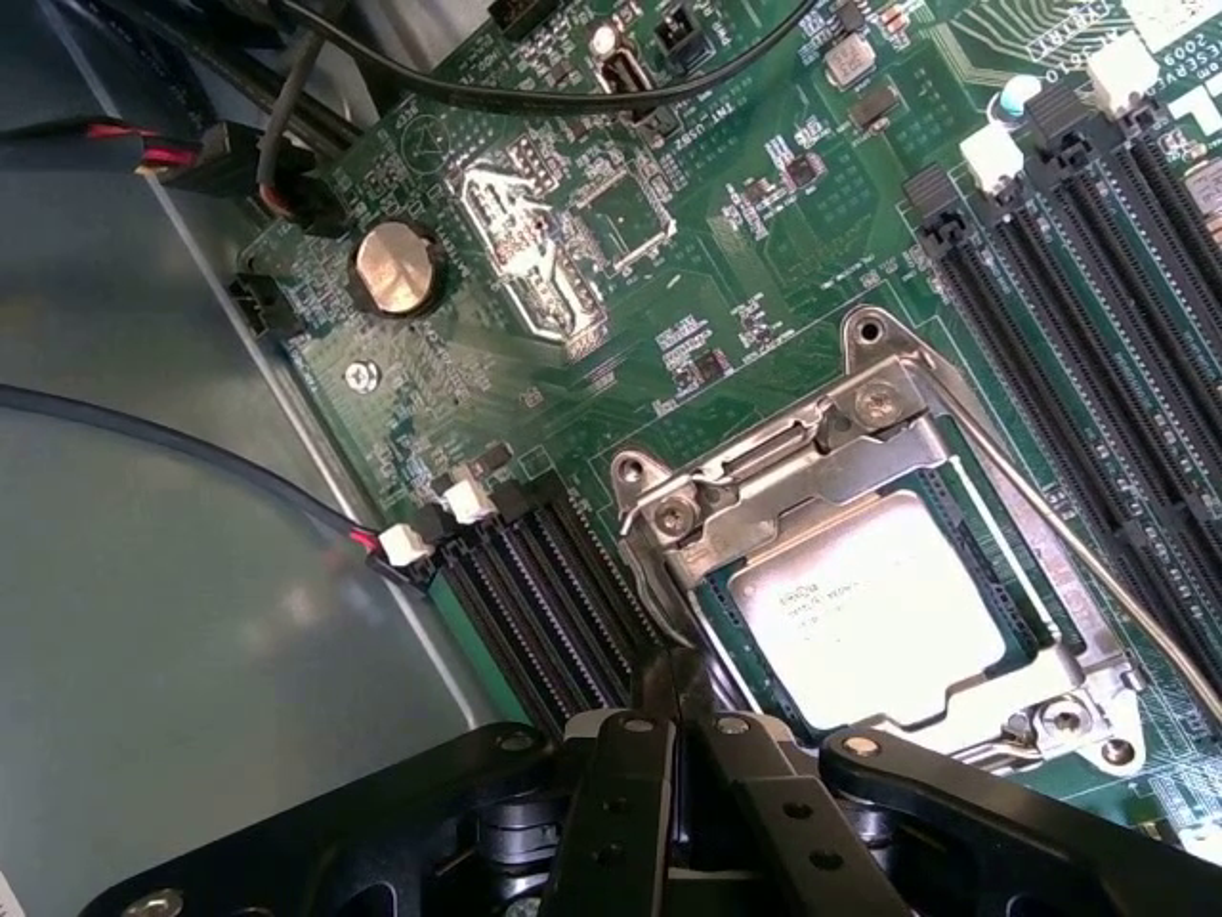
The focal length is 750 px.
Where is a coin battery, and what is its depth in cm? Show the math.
Pixel: (394, 264)
Opposite edges: (376, 226), (423, 309)
Size in the image = √((423 − 376)² + (309 − 226)²) = 95 px
Real size ≈ 2.1 cm
Distance from the camera = focal length × real size / size in the image = 750 × 2.1 / 95 = 16.6 cm
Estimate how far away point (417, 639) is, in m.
0.18
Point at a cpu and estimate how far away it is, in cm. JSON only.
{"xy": [869, 612], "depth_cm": 14.6}
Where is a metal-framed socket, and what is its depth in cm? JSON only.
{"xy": [764, 480], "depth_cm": 15.0}
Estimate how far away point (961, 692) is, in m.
0.14
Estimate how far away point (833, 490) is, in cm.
14.5
